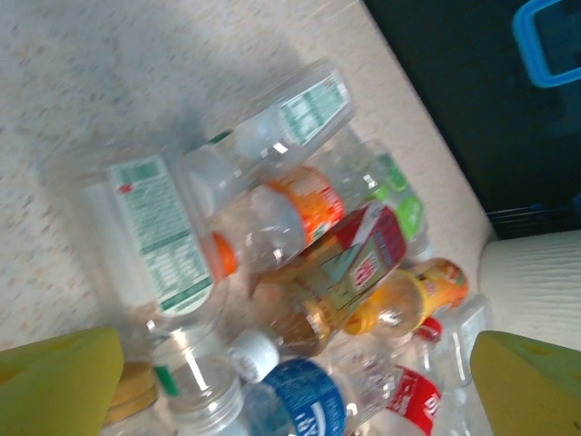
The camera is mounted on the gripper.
In this shot, the vertical image direction of the green label located at (164,236) with respect to the red label located at (416,399) is up.
The green label located at (164,236), compared to the red label located at (416,399), appears on the left side in the image.
In distance from the camera, the green label located at (164,236) compared with the red label located at (416,399) is closer.
